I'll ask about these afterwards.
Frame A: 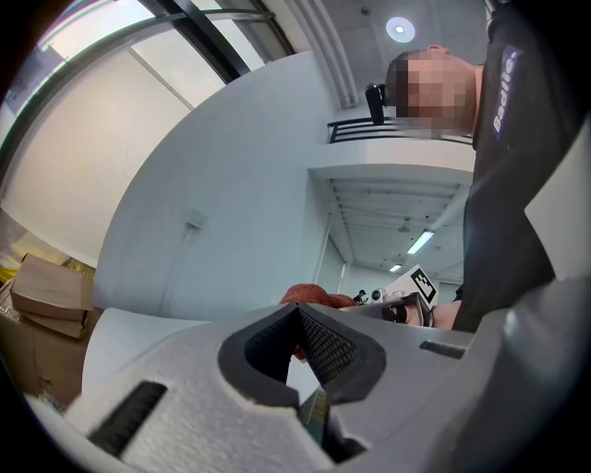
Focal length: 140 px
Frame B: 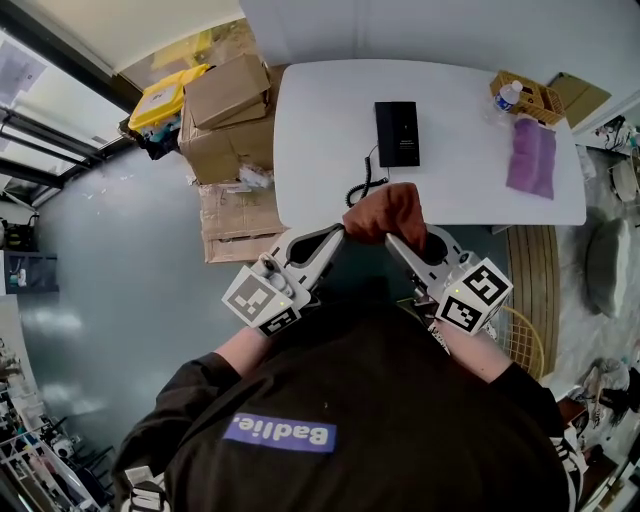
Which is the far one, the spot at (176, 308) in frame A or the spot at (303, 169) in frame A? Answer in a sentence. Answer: Between the spot at (176, 308) in frame A and the spot at (303, 169) in frame A, the object deeper in the scene is the spot at (303, 169) in frame A.
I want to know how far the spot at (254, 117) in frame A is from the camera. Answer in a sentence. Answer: The distance from the camera to the spot at (254, 117) in frame A is 0.84 m.
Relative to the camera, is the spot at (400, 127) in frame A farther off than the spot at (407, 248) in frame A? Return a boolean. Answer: False
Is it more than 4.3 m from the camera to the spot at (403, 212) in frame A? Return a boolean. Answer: False
